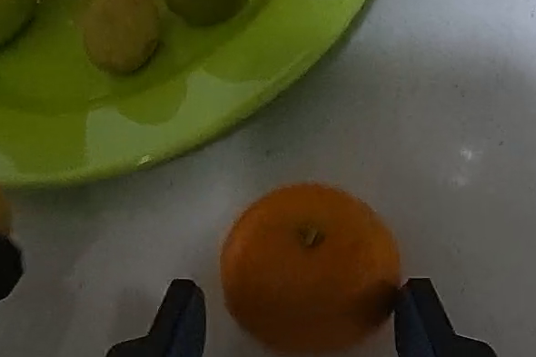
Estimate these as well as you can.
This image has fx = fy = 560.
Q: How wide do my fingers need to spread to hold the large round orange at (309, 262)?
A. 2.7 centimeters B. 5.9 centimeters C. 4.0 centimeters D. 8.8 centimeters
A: C
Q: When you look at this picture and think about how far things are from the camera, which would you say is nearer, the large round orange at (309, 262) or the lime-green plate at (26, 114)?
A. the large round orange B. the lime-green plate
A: A
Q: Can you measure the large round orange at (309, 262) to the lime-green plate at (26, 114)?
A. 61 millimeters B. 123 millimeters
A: B
